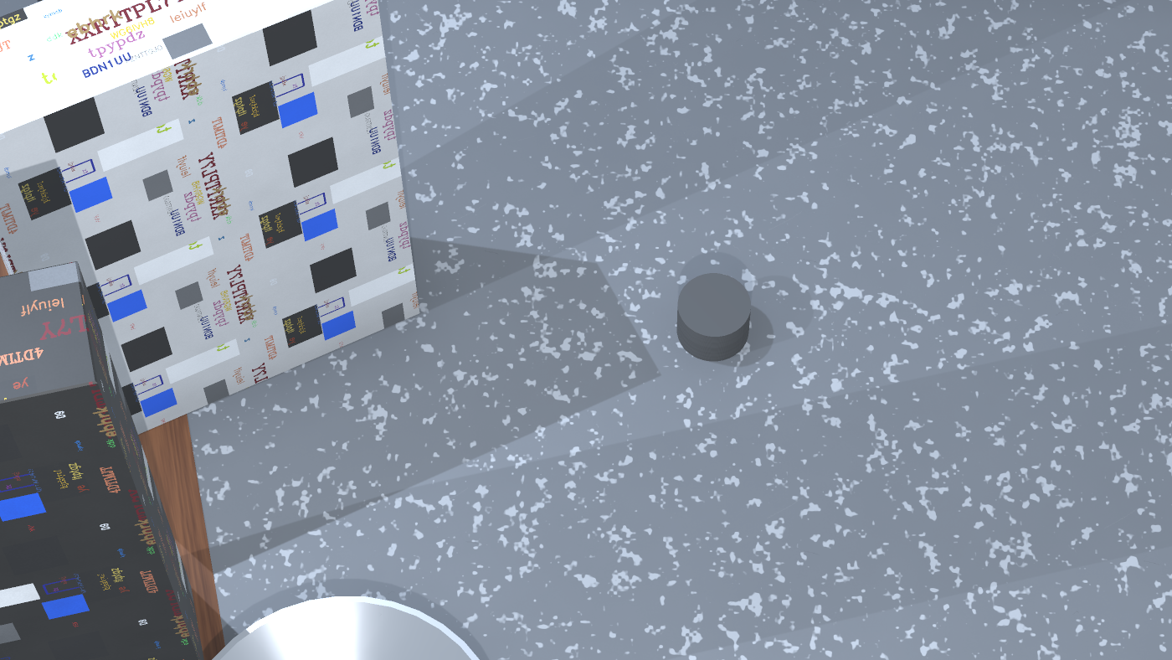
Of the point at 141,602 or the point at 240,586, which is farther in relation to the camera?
the point at 240,586

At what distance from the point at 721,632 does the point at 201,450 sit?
0.28 meters

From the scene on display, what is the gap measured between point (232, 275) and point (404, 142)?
0.635 feet

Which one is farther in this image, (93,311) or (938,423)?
(938,423)

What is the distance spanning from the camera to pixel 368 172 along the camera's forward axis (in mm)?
1249

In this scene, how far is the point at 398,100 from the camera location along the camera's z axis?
1445 millimetres

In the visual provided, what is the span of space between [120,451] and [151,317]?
214 millimetres

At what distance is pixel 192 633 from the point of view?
1.25 meters

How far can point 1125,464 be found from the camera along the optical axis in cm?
133.5

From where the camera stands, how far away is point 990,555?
1312mm

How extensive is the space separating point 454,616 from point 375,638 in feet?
0.14

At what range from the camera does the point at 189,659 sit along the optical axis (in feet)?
4.09

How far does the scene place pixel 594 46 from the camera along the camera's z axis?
146.0 cm

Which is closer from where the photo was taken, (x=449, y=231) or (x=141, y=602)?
(x=141, y=602)

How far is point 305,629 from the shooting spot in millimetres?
1278

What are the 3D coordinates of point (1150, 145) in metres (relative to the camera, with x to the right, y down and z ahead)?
(0.299, -0.098, 1.425)

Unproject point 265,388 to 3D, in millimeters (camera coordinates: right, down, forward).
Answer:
(-162, 29, 1361)
